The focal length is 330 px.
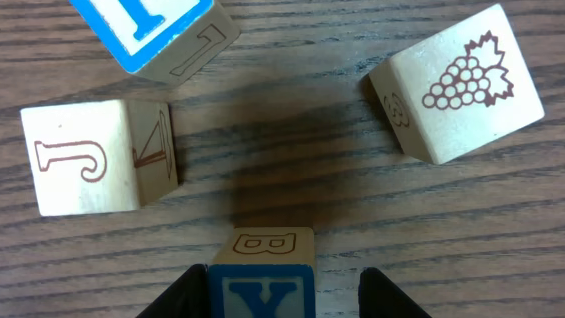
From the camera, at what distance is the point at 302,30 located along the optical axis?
0.354 ft

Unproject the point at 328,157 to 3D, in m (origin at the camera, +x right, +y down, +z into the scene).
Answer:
(0.016, 0.000, 0.112)

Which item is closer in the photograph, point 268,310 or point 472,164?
point 268,310

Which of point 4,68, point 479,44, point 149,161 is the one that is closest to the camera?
point 479,44

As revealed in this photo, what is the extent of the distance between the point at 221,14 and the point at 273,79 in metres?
0.029

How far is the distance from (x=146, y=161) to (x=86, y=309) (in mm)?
77

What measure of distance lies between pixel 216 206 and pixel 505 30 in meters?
0.100

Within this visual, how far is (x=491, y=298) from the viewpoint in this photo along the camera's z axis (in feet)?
0.371

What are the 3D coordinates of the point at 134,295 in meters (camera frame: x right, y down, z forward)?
(-0.057, 0.053, 0.126)

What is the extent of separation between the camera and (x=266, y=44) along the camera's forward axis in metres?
0.110

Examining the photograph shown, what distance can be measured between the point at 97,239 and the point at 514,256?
153mm

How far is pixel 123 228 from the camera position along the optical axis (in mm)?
122

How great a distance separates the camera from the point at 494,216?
10.9cm

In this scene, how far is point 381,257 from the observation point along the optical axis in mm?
115

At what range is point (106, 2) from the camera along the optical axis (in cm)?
8.2

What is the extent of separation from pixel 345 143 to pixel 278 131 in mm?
23

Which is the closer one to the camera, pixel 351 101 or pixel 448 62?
pixel 448 62

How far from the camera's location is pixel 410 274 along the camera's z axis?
0.115 meters

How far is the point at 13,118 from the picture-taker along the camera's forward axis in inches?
4.76

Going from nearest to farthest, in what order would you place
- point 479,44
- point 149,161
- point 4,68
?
point 479,44
point 149,161
point 4,68

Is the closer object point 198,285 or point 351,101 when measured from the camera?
point 198,285

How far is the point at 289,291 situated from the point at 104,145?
61 millimetres

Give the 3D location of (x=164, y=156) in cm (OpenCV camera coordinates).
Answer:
(-3.8, -0.1, 10.7)
